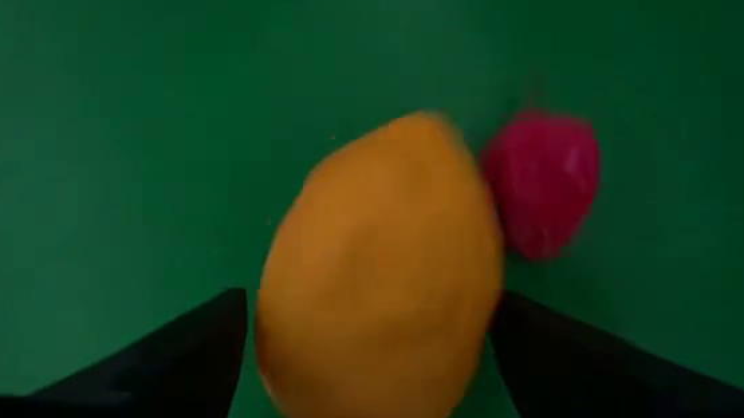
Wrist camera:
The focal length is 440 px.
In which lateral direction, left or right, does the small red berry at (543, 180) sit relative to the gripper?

right

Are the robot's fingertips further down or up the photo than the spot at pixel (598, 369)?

up

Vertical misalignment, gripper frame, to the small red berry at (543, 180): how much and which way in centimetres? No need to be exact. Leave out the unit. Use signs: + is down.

-3

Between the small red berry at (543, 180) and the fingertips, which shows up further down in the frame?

the fingertips

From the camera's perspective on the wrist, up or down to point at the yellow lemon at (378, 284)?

up

